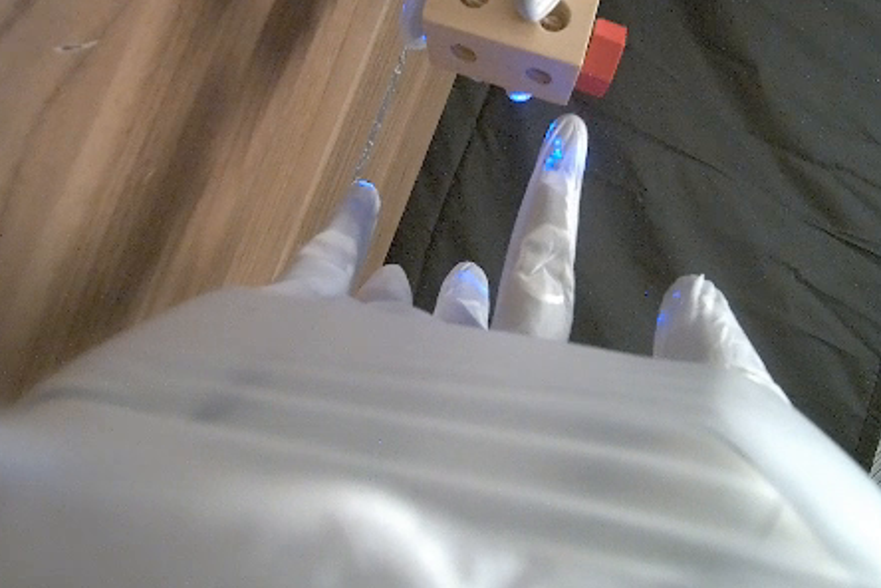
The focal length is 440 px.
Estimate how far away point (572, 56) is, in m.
0.159
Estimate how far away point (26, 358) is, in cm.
15.3
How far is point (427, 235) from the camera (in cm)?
66.5
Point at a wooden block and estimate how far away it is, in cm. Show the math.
Location: (514, 54)
Opposite edges: (427, 1), (585, 48)
Size in pixels = √((585 − 427)² + (48 − 1)²) = 165 px
Physical size ≈ 6.0 cm
Depth = focal length × physical size / size in pixels = 440 × 6.0 / 165 = 16.0 cm
